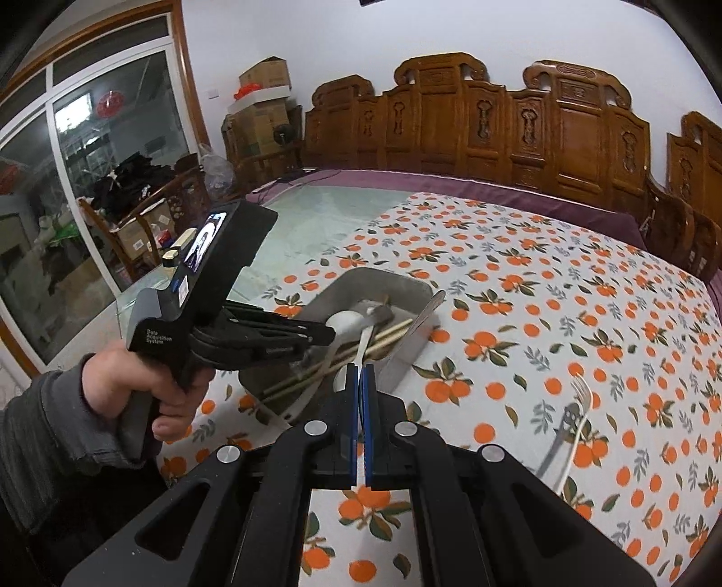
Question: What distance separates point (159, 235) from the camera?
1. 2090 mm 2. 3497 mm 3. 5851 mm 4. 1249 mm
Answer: 4.

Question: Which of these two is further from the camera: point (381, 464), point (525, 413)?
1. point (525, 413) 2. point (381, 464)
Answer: 1.

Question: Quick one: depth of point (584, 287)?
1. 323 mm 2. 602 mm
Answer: 1.

